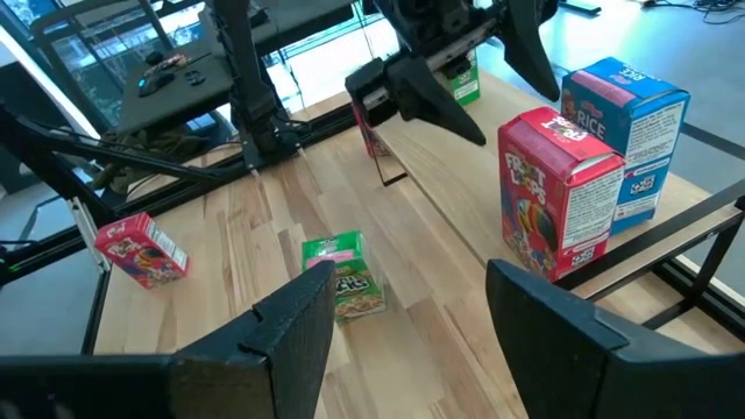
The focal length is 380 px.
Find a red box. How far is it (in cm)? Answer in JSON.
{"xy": [560, 167], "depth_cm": 21.6}
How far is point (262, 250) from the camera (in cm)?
63.5
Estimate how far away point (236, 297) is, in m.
0.577
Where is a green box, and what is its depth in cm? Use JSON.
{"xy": [361, 296], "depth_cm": 46.6}
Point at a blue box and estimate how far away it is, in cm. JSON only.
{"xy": [622, 104], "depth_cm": 24.1}
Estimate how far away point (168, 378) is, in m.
0.037
